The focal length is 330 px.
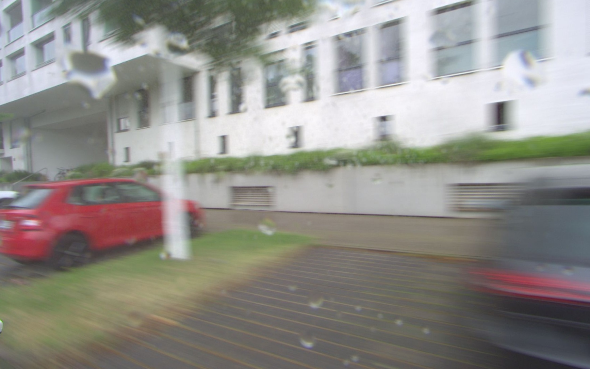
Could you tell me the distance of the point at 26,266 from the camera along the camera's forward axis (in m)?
6.00

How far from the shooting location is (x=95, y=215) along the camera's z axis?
5.92m

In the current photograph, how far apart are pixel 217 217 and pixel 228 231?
328 centimetres

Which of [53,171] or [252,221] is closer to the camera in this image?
[252,221]

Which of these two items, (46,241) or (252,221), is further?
(252,221)

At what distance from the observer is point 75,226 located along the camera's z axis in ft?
18.4

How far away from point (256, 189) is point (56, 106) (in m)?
20.7

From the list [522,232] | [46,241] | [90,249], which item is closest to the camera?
[522,232]

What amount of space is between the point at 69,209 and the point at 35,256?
2.70 ft

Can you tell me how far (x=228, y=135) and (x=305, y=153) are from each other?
624 cm

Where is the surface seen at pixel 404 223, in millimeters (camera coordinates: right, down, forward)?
(2723, 943, 8298)

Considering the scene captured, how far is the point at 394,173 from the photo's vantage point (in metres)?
9.24

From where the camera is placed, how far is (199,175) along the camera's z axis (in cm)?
1342

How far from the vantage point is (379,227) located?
26.1 ft

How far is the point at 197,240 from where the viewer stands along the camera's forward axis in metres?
6.84

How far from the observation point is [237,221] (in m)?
9.90

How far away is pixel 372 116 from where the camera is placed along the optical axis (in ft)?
41.6

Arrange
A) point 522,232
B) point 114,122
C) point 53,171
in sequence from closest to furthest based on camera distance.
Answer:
point 522,232 < point 114,122 < point 53,171

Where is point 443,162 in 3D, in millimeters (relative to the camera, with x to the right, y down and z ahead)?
(3836, -553, 8589)

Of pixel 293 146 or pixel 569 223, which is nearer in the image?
pixel 569 223

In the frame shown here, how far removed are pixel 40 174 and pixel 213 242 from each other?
83.3 ft

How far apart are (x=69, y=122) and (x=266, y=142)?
19.3m

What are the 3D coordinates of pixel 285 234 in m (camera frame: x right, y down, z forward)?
(-0.20, 1.04, 7.15)
